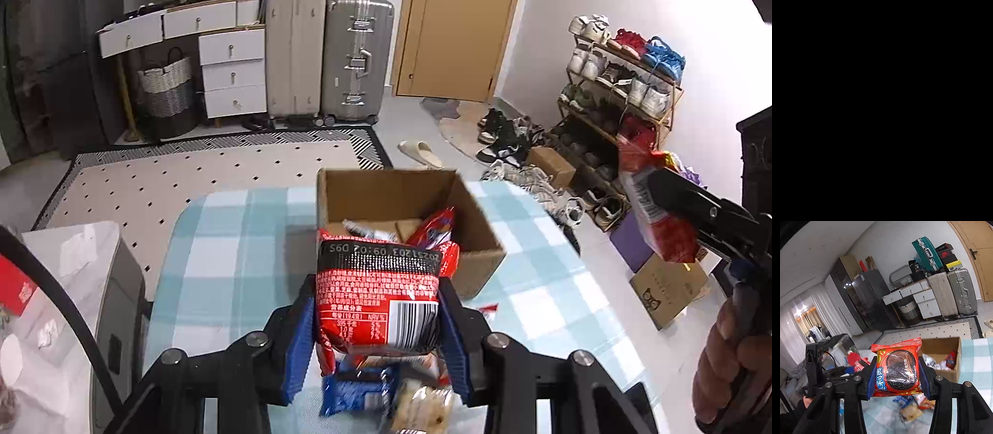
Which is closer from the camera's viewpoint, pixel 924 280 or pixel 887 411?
pixel 887 411

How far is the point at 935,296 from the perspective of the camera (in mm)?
1546

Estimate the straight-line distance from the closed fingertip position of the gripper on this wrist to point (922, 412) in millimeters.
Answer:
288

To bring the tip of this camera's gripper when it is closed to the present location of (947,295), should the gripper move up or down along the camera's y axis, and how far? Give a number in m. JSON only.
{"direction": "up", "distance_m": 0.610}

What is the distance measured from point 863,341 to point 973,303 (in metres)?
2.906

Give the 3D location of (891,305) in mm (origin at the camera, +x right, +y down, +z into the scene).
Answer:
(115, -509, 2326)

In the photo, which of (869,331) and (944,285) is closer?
(944,285)

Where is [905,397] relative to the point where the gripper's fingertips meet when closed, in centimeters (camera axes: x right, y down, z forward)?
(5.0, 22.2, 19.1)

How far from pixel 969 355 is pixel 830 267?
393.1 centimetres

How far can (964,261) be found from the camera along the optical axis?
1.216 meters

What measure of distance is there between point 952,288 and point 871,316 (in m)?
2.120

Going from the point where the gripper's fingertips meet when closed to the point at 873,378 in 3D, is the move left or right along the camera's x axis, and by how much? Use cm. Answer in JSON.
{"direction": "left", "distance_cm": 2.8}

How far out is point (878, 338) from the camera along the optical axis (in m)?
2.518

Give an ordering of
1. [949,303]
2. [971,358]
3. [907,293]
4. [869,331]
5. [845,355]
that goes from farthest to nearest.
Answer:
1. [869,331]
2. [907,293]
3. [949,303]
4. [845,355]
5. [971,358]

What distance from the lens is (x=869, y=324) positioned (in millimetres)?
3091

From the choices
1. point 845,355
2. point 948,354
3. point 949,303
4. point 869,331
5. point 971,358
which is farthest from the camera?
point 869,331

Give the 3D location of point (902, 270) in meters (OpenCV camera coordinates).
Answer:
(0.328, -1.318, 2.019)

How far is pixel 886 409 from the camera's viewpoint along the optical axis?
1.058ft

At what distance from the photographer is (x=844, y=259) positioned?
2318 millimetres

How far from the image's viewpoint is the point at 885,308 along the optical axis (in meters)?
2.389

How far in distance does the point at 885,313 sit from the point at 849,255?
227.8cm

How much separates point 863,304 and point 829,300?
75.17 inches

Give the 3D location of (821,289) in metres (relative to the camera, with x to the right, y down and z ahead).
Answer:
(-2.673, -1.594, 3.261)

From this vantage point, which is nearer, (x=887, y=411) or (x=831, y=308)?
(x=887, y=411)

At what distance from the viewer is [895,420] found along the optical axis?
0.841ft

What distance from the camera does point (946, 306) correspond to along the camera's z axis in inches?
59.55

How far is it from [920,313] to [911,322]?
11.02 inches
